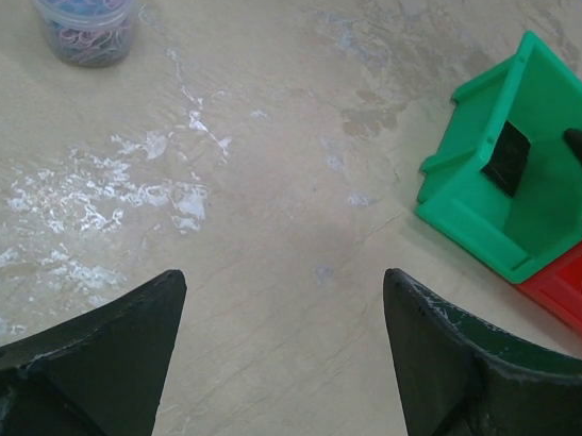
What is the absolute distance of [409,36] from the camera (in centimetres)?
39.4

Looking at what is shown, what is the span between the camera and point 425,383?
0.10m

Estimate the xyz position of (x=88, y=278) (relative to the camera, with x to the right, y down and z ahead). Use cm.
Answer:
(-12.6, 3.8, 26.2)

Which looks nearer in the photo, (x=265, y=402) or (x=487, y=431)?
(x=487, y=431)

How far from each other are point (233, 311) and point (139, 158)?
12.3 centimetres

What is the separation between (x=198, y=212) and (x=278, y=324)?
99mm

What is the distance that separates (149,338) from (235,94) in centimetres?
24.0

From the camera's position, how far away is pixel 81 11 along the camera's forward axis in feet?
0.83

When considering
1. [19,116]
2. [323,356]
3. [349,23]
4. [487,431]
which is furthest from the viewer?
[349,23]

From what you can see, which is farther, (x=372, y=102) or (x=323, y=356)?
(x=372, y=102)

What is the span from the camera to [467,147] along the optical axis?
1.034 ft

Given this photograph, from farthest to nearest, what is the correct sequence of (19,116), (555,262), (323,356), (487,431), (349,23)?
(349,23)
(555,262)
(323,356)
(19,116)
(487,431)

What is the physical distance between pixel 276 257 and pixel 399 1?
28.4cm

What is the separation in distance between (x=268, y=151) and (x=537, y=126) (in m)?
0.28

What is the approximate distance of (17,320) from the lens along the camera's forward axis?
0.806 feet

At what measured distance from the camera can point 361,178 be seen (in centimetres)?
34.7

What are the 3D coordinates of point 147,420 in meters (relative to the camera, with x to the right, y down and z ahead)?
(-0.039, 0.056, 0.115)

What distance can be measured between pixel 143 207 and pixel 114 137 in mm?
52

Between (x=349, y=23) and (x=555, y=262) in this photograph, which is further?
(x=349, y=23)

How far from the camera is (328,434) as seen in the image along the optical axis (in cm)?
30.0

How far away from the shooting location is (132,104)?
28.9cm

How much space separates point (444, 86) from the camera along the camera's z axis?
0.40 meters

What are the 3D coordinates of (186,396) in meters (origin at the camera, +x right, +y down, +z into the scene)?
(-0.068, 0.116, 0.271)
